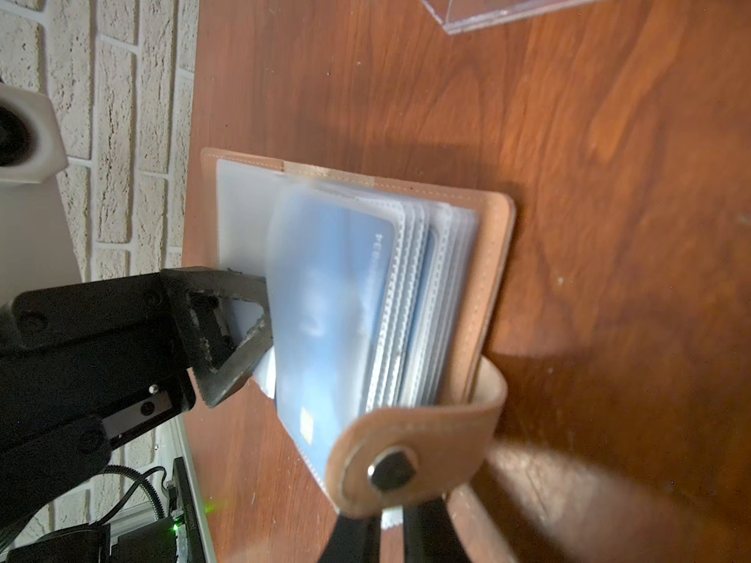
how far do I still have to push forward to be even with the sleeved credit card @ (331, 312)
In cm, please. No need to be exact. 2 cm
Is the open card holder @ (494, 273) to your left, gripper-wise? No
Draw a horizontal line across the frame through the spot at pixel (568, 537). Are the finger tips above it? Yes
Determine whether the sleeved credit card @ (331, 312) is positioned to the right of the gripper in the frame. No
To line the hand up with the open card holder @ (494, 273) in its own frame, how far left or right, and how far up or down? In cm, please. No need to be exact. Right: 2 cm, up: 5 cm
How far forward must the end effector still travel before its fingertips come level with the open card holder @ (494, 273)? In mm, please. 11 mm
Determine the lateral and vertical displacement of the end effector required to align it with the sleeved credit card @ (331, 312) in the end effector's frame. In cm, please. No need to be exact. Left: 2 cm, up: 4 cm
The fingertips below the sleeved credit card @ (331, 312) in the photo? Yes
